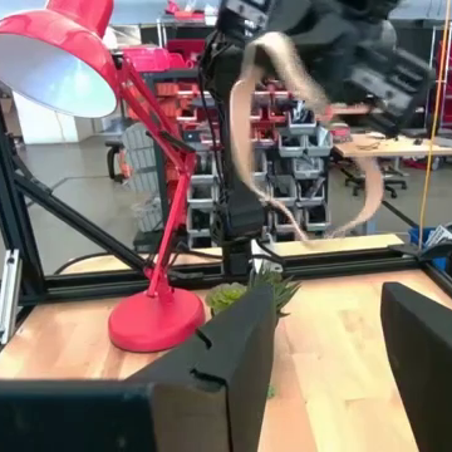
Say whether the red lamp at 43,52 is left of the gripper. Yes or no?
yes
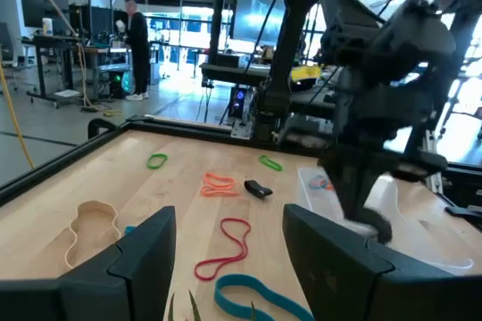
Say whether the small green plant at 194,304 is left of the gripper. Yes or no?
yes
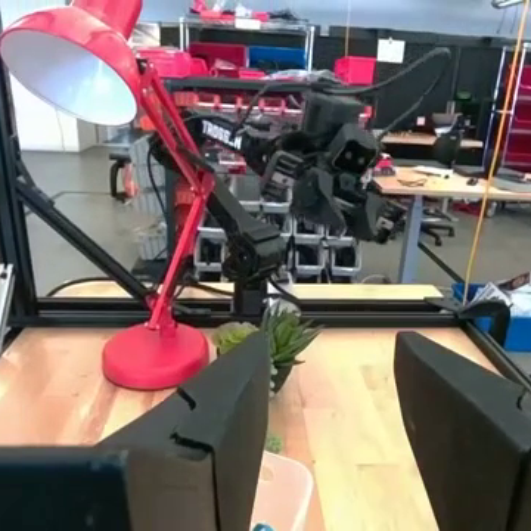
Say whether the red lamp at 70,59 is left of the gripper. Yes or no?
yes
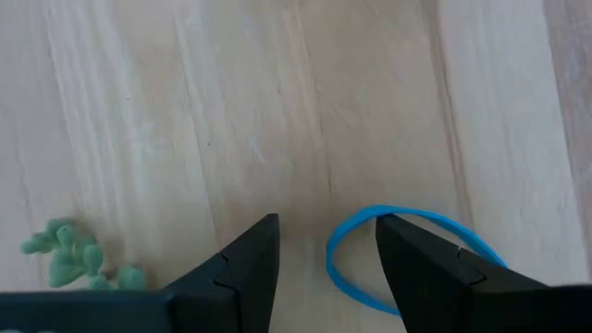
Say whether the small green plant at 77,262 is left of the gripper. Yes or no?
yes
